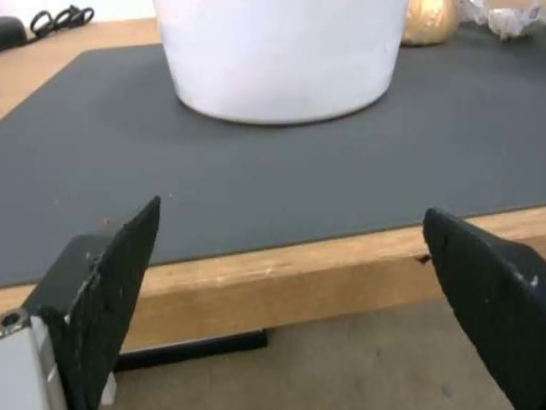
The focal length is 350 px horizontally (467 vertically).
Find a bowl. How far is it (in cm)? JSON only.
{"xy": [285, 40], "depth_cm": 21.1}
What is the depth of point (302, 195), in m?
0.183
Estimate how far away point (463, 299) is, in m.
0.105
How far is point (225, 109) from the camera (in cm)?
24.6
